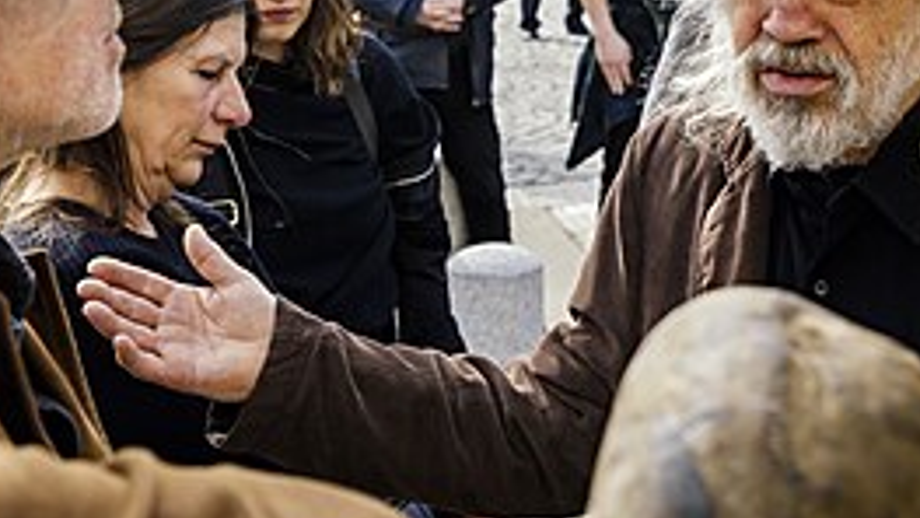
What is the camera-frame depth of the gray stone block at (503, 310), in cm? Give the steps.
Edge pixels: (498, 242), (498, 363)
Physical size parallel to the image plane ≈ 32.0 cm
Size in pixels = 363 - 242 = 121 px
Focal length ≈ 2050 px
Depth = focal length × physical size / size in pixels = 2050 × 32.0 / 121 = 542.1 cm
